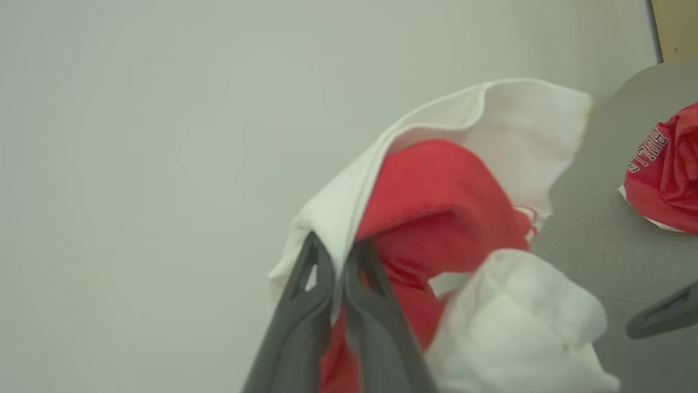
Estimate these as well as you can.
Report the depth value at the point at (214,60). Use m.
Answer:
0.50 metres
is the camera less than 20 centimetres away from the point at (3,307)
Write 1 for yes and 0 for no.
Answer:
0
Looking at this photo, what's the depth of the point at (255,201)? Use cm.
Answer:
54 centimetres
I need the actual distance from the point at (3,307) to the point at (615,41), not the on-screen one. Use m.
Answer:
1.54 metres
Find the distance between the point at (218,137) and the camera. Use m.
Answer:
0.51 metres
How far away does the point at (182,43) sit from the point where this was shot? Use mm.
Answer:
474 millimetres
